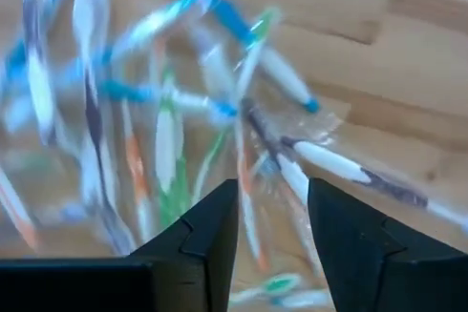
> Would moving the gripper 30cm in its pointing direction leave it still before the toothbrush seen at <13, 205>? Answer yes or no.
No
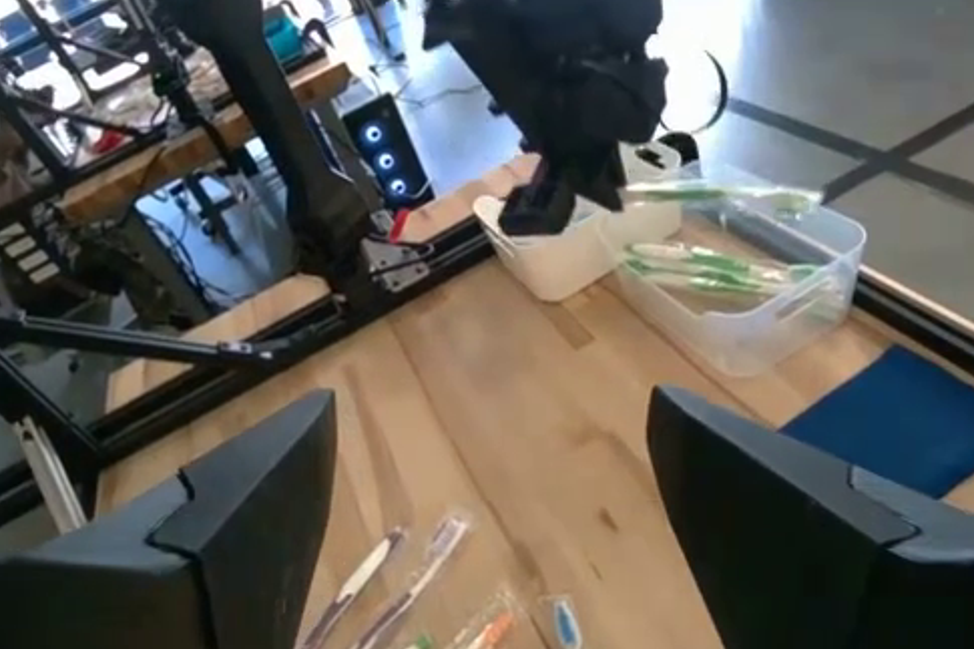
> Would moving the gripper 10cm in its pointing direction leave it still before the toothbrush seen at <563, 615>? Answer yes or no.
Yes
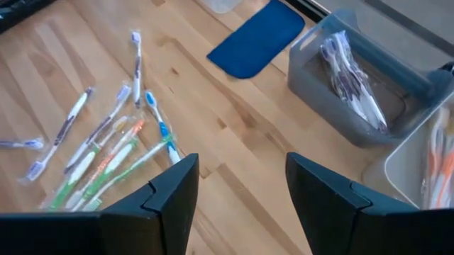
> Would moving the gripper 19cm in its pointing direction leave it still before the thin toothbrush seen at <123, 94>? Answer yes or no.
Yes
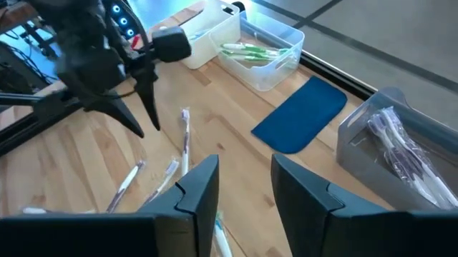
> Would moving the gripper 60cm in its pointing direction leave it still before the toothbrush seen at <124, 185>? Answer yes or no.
No
